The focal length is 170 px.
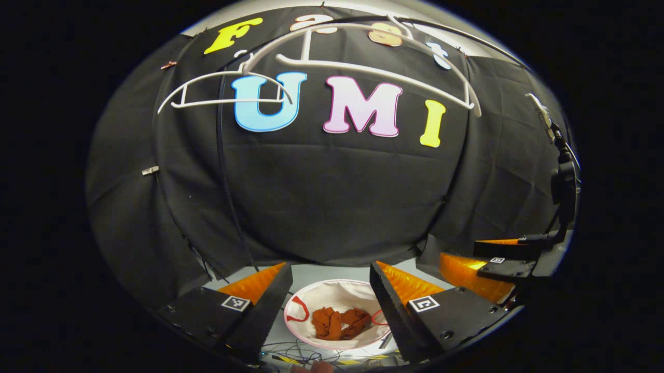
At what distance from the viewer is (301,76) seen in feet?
1.702

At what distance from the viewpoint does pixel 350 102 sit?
58.4cm

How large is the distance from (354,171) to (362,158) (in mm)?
71

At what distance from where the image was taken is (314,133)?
62.0 cm

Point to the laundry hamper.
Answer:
(316, 295)

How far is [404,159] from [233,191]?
820 millimetres

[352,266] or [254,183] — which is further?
[352,266]

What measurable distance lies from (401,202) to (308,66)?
882 millimetres

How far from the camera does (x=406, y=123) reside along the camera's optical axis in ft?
2.125

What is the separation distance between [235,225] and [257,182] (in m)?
0.230

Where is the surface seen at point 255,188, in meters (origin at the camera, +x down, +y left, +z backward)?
(-0.006, 0.337, -0.680)

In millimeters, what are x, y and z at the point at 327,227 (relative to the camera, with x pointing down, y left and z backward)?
(224, 24, -835)

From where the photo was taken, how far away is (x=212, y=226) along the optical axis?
0.764m

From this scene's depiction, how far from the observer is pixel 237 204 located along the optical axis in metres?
0.705

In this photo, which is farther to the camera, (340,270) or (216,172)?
(340,270)

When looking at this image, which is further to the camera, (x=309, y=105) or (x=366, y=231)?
(x=366, y=231)

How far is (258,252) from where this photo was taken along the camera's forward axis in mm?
893

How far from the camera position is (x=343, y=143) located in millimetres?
648
